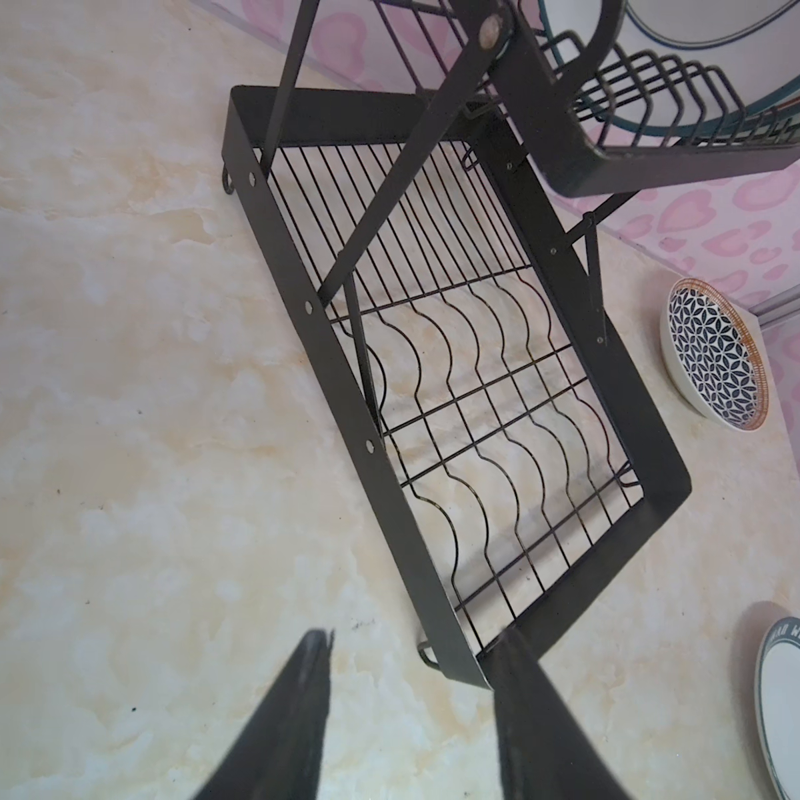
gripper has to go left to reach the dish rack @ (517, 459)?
no
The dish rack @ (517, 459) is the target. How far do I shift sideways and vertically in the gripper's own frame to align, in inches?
right 3.8 in; down 5.6 in
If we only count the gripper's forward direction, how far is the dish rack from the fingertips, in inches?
10.9 in
